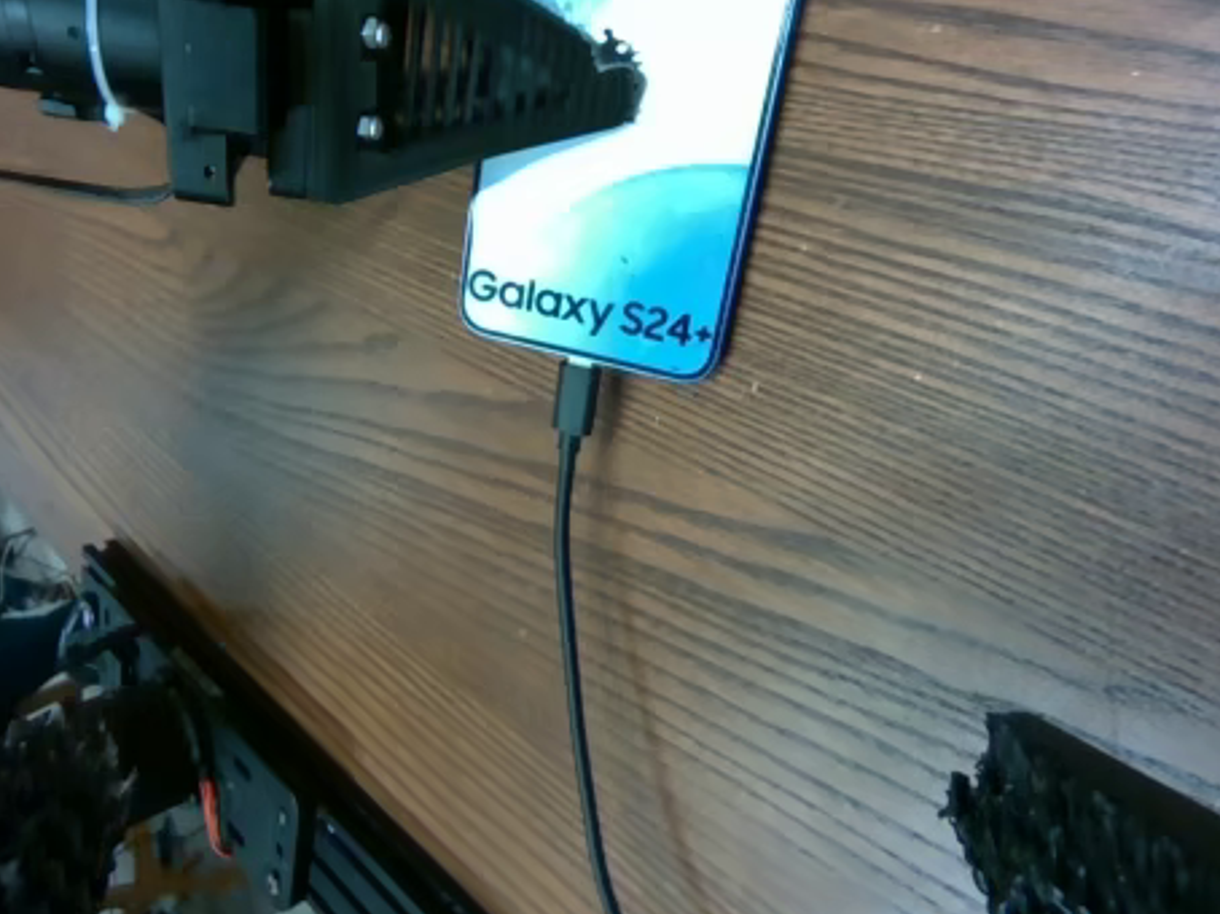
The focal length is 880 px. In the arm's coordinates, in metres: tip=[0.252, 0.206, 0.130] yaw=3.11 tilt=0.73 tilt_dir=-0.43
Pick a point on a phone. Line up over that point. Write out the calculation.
Phone: pixel (614, 211)
Going straight down, the gripper lands at: (955, 508)
Gap right in the picture ≈ -0.089 m
Gap up in the picture ≈ 0.070 m
Picture right, in the arm's axes = (cos(yaw), sin(yaw)) = (cos(3.11), sin(3.11)) = (-1.000, 0.032)
Picture up, in the arm's axes = (-sin(yaw), cos(yaw)) = (-0.032, -1.000)
Move = gap right × picture right + gap up × picture up = -0.089 × (-1.000, 0.032) + 0.070 × (-0.032, -1.000) = (0.087, -0.073) m
Target = tip + move = (0.252, 0.206) + (0.087, -0.073) = (0.339, 0.133) m
Length of the move = √(0.087² + (-0.073)²) = 0.114 m
Lined up to begin with (within 0.02 m)? 0.114 ≥ 0.02, so no
